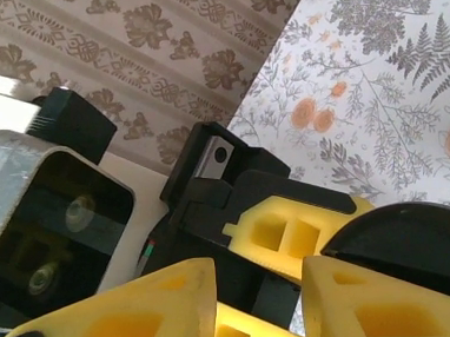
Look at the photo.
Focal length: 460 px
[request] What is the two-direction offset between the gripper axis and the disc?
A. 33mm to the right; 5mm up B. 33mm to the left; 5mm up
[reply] A.
